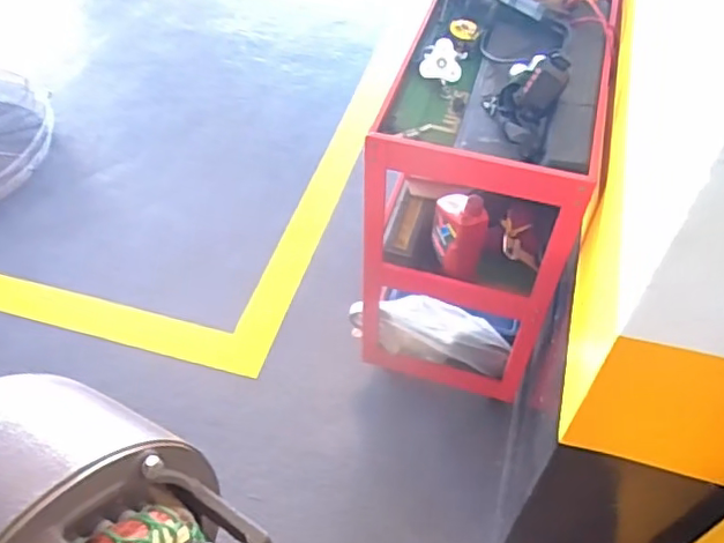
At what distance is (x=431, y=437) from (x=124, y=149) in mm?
1301

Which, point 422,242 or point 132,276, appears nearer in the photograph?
point 422,242

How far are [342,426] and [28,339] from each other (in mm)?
848

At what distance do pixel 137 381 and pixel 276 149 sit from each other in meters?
0.852

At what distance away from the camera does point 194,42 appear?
7.897ft

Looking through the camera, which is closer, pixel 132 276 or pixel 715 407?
pixel 715 407

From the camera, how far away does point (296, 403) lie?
1.597 metres

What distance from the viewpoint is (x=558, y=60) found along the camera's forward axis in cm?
100.5

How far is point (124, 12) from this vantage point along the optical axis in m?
2.483

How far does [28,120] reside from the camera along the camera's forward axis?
2.094 m

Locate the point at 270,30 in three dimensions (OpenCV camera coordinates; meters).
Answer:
(-0.343, -0.905, 2.471)

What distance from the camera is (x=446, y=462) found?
1.447 metres

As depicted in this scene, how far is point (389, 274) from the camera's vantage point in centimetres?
120.3

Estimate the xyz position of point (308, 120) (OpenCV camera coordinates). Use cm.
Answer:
(-17.5, -49.5, 216.2)

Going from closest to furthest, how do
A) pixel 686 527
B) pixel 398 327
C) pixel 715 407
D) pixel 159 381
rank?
1. pixel 715 407
2. pixel 686 527
3. pixel 398 327
4. pixel 159 381

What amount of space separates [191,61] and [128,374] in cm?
121.9

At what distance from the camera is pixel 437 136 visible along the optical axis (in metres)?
1.064

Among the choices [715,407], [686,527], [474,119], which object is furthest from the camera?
[474,119]

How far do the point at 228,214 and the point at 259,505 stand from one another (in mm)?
842

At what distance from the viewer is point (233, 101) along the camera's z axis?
7.305 ft

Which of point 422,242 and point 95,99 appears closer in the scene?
point 422,242

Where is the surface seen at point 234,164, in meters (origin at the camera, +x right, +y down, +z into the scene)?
(-0.394, -0.331, 2.038)

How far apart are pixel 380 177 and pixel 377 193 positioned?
35mm
